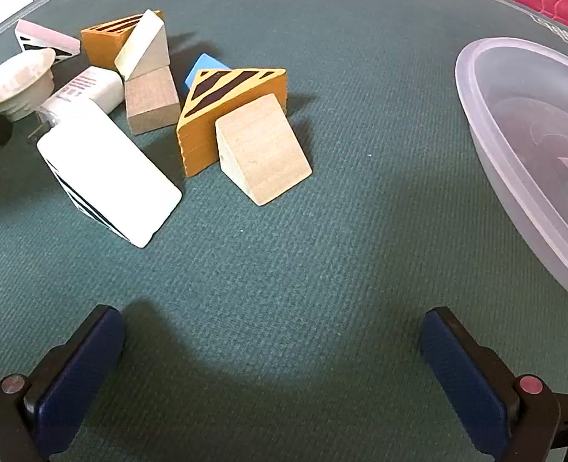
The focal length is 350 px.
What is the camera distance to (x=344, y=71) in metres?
0.199

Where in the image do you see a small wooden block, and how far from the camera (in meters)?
(152,102), 0.156 meters

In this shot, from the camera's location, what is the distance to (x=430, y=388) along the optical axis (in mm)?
104

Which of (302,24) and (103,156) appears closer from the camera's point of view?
(103,156)

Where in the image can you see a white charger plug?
(88,90)

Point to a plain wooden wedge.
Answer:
[262,150]

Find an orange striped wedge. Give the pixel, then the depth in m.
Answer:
(236, 110), 0.132 m

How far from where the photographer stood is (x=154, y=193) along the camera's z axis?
133mm

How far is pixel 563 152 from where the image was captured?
0.559ft

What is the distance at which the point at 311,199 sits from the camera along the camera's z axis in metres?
0.144

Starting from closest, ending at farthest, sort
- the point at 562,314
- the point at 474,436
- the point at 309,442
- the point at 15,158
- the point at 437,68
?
the point at 474,436 < the point at 309,442 < the point at 562,314 < the point at 15,158 < the point at 437,68

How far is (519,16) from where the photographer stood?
0.321 m

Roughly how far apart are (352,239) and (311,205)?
0.022 metres

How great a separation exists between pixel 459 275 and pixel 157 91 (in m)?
0.164

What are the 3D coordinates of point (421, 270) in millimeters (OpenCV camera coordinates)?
(53, 16, 128)

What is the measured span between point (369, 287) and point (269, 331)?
39mm

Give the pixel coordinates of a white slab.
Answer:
(108,173)

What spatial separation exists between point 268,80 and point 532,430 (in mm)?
151

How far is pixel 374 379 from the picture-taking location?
0.106 meters

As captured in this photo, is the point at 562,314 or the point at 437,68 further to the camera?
the point at 437,68

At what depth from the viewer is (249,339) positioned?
4.42 inches

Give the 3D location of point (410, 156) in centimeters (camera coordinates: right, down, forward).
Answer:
(6.2, -3.5, 16.1)
